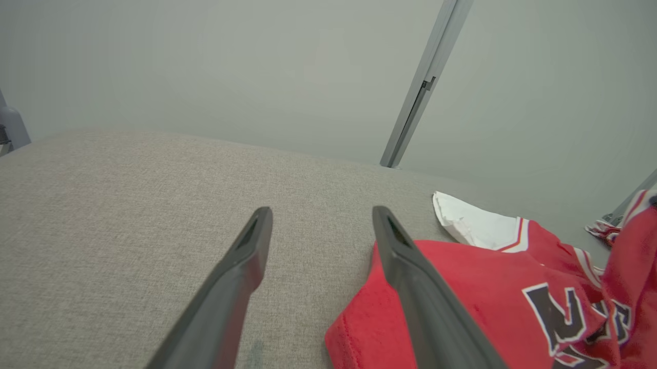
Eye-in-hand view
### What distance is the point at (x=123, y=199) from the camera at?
22.9 cm, roughly.

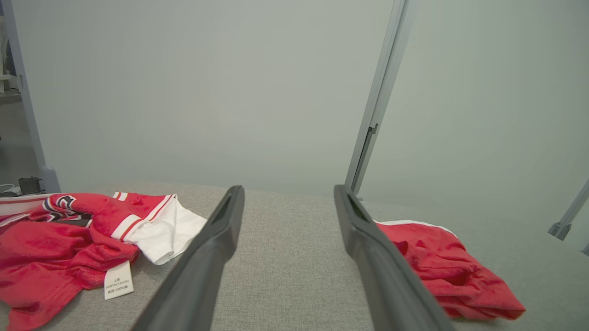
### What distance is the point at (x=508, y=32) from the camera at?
63.0 cm, roughly.

